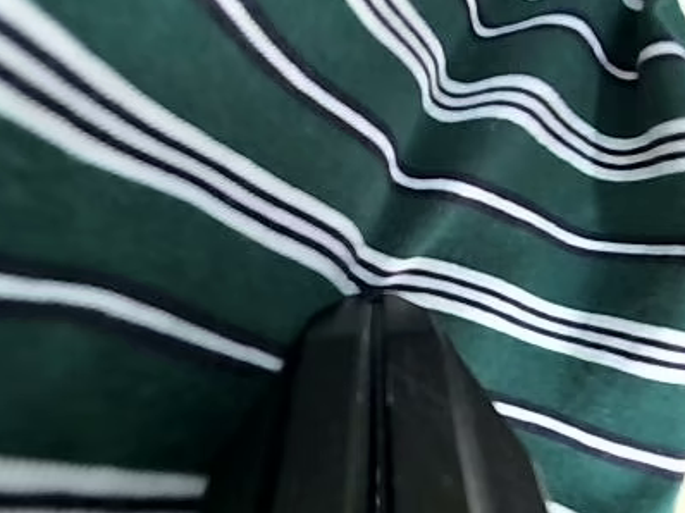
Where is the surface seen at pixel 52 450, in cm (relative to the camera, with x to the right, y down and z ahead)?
(-3.8, 2.5, 6.7)

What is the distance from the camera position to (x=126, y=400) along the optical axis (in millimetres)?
72

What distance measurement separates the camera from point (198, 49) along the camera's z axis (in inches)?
2.91

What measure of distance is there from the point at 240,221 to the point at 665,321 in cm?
8.9

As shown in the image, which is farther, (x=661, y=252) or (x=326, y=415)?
(x=661, y=252)

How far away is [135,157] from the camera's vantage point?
7.1 cm

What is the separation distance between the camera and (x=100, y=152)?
0.070 m

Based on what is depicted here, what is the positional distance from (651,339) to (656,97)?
0.185ft

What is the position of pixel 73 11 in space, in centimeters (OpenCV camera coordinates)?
(-3.4, -3.1, 6.6)

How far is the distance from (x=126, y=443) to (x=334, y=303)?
3.7 cm

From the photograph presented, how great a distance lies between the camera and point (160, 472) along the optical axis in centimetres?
7.4

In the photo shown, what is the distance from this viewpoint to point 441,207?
0.103m

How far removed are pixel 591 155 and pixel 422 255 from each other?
5.1cm

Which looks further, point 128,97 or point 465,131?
point 465,131

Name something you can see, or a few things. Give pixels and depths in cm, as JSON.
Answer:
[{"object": "fabric", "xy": [109, 88], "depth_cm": 6.9}]

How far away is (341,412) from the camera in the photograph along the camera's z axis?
0.065 metres

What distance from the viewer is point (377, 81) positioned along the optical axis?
0.098 m
